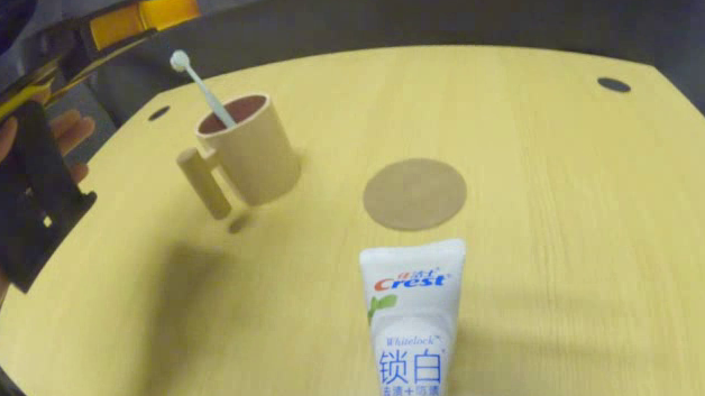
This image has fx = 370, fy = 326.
is pixel 207,173 more distant from the lens than pixel 159,235
Answer:
no
What is the distance between the camera and pixel 278,195?
Answer:
about 34 cm
Determine whether pixel 668,327 is positioned at a distance of less than 6 cm from the camera.
Answer:
no
Work out whether pixel 657,55 or pixel 598,171 is the more distant one.
Answer:
pixel 657,55
Report the depth value at pixel 395,118.
Answer:
about 40 cm
Taking depth into account, what's the distance between pixel 207,173 and pixel 395,118?
Answer:
about 22 cm
